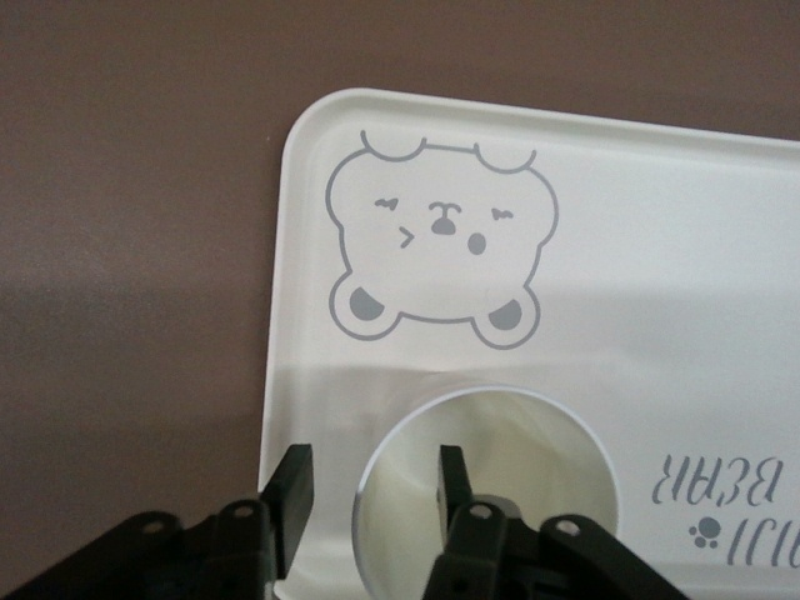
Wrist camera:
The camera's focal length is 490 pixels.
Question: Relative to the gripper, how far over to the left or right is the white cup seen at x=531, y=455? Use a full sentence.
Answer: Lining my fingers up with the white cup seen at x=531, y=455 takes a sideways move of 6 cm right.

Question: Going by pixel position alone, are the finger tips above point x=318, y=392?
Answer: No.

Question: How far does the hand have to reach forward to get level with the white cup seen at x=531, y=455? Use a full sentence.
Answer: The white cup seen at x=531, y=455 lies ahead of the gripper tips, along the gripper axis, by 3 cm.

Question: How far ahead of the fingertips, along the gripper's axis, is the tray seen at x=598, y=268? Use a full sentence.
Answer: Along where the gripper points, the separation between its tips and the tray seen at x=598, y=268 is 6 cm.

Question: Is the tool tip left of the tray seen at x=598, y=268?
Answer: Yes.

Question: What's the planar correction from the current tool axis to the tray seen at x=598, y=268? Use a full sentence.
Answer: The alignment correction needed for the tray seen at x=598, y=268 in the gripper's frame is 10 cm right and 7 cm up.

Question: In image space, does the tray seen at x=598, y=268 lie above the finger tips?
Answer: Yes.

